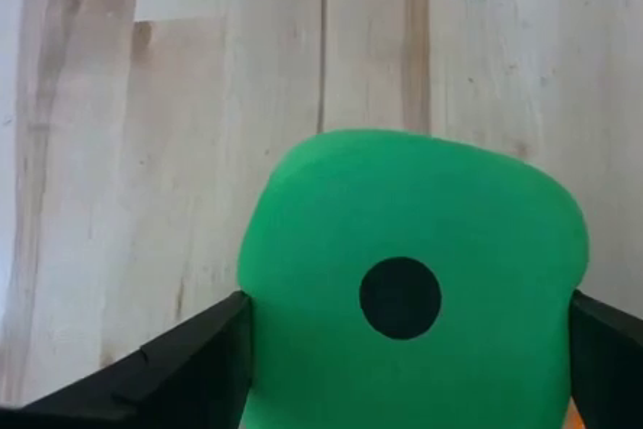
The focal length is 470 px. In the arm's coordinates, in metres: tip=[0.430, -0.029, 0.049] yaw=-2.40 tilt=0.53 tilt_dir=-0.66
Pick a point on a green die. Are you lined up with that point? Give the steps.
Green die: at (414, 302)
Spot straight below the gripper: (409, 307)
Offset right in the picture: about 0.001 m
Offset up in the picture: about 0.001 m
Picture right, in the arm's axes = (cos(yaw), sin(yaw)) = (cos(-2.40), sin(-2.40)) = (-0.737, -0.675)
Picture up, in the arm's axes = (-sin(yaw), cos(yaw)) = (0.675, -0.737)
Move = offset right * picture right + offset up * picture up = 0.001 * (-0.737, -0.675) + 0.001 * (0.675, -0.737) = (0.000, -0.001) m
Goal = tip + move = (0.430, -0.029) + (0.000, -0.001) = (0.430, -0.030) m
Distance to move = sqrt(0.000^2 + (-0.001)^2) = 0.001 m
Lined up (within 0.02 m)? 0.001 < 0.02, so yes
